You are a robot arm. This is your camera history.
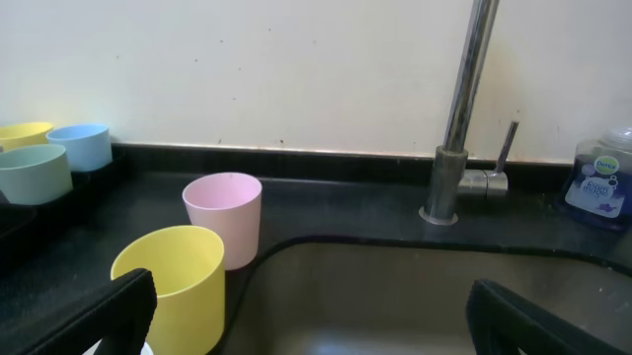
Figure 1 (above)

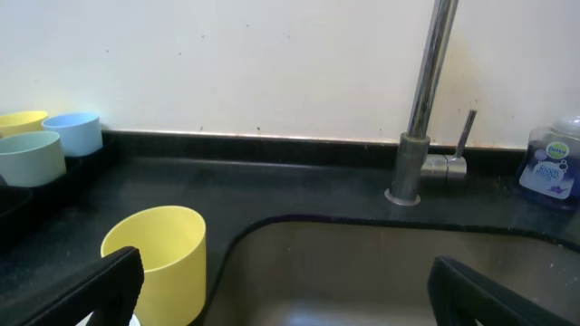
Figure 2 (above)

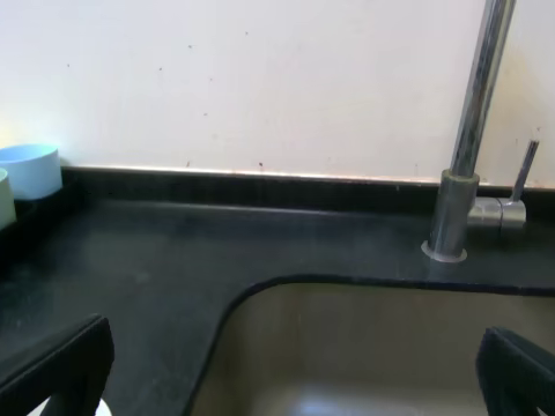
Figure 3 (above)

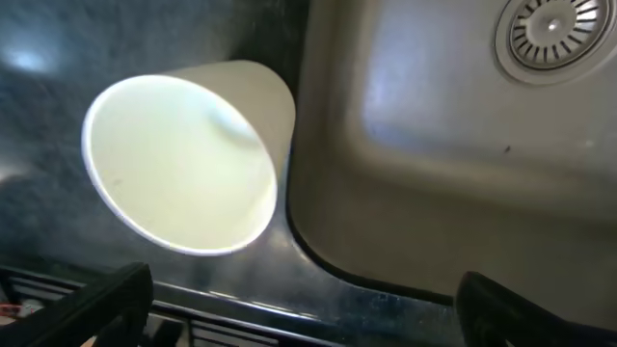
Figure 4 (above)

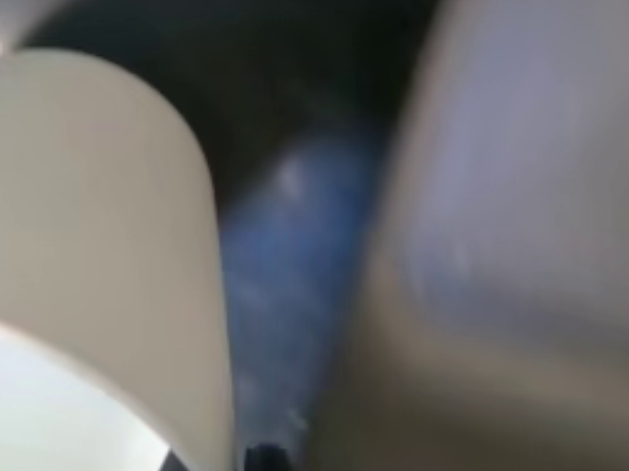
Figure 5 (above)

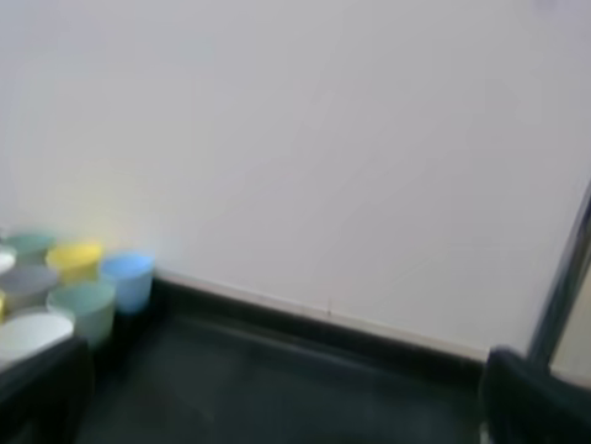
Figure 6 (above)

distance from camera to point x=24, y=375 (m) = 0.075
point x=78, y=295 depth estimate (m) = 0.488
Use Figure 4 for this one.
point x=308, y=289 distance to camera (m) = 0.276
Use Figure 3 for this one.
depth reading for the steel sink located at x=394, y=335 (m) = 0.310
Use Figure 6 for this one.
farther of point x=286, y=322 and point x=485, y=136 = point x=286, y=322
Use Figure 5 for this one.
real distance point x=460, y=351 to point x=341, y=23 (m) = 0.075
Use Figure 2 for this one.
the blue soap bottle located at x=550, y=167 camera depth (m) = 0.389
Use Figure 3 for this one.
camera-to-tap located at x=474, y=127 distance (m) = 0.343
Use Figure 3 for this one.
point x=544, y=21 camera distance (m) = 0.385
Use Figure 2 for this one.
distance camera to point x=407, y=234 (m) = 0.355
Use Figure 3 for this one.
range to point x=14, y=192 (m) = 0.450
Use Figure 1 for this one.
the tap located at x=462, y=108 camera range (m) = 0.353
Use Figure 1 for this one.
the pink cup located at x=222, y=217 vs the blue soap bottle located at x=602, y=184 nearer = pink cup
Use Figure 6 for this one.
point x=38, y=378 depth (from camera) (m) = 0.076
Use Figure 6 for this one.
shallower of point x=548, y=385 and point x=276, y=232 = point x=548, y=385
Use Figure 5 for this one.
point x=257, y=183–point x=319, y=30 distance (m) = 0.032
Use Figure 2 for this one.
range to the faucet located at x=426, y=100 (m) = 0.352
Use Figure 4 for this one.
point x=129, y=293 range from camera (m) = 0.083
